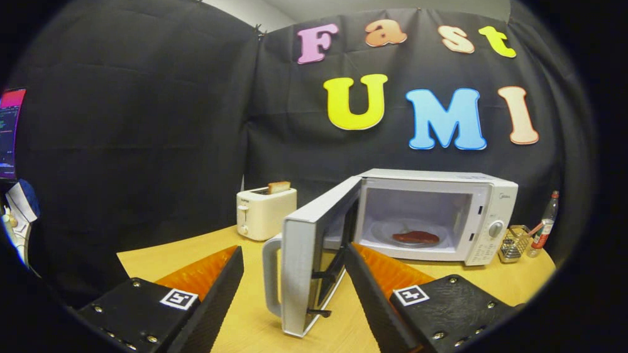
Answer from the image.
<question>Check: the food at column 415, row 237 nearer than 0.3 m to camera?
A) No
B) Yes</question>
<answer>A</answer>
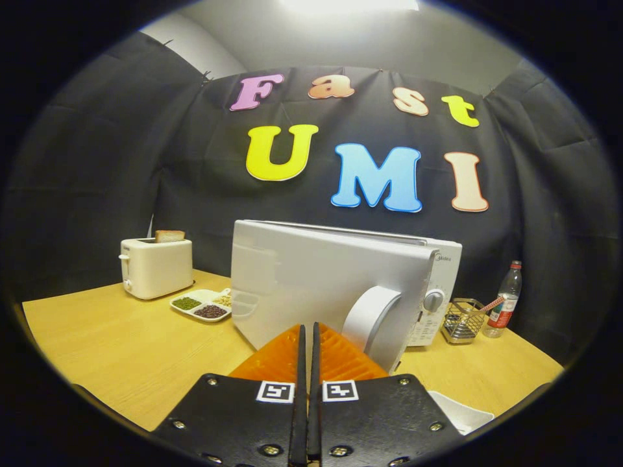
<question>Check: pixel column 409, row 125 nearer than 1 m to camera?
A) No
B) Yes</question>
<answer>B</answer>
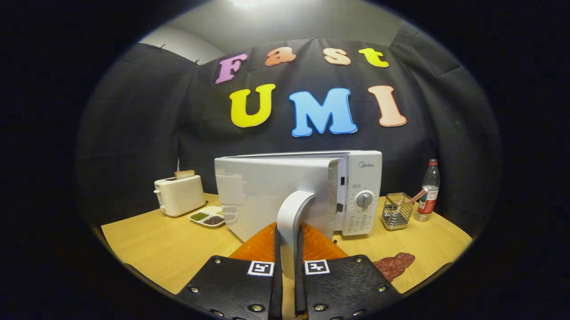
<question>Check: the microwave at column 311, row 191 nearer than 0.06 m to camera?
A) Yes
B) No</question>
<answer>B</answer>
